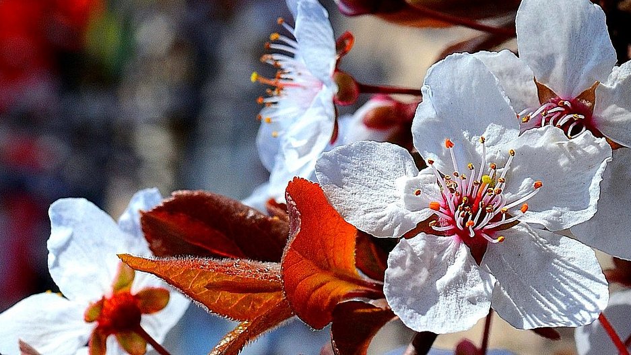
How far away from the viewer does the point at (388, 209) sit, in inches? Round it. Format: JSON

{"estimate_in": 3}

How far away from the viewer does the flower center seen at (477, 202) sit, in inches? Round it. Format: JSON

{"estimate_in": 3}

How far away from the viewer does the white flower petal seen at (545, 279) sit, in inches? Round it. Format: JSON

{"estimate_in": 3}

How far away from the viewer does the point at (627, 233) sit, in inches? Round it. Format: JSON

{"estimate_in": 3}

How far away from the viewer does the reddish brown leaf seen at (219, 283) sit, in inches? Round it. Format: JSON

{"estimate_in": 4}

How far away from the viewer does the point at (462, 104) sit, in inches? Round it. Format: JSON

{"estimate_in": 3}

